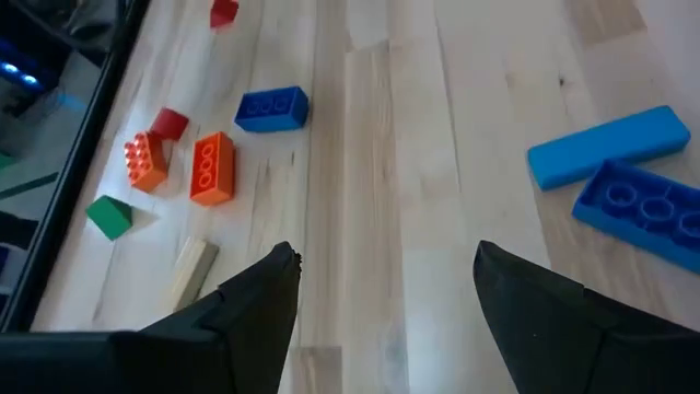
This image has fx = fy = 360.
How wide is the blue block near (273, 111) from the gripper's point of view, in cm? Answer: 3.8 cm
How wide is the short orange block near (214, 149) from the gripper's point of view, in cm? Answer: 3.9 cm
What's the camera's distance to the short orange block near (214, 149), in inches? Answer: 13.0 in
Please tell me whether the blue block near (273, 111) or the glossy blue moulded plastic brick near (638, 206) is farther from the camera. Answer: The blue block
